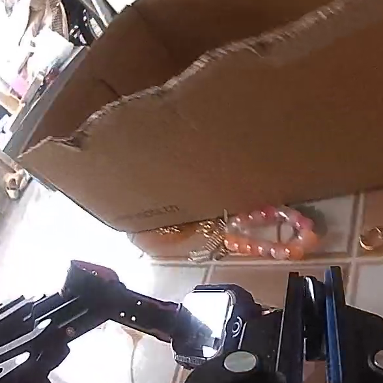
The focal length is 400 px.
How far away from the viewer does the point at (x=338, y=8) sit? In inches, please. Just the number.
4.6
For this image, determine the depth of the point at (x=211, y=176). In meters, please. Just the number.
0.223
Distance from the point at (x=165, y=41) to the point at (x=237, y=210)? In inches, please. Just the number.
10.7
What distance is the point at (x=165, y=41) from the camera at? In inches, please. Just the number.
17.4
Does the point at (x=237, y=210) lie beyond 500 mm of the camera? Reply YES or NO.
NO.
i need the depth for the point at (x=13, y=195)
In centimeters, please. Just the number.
239.4
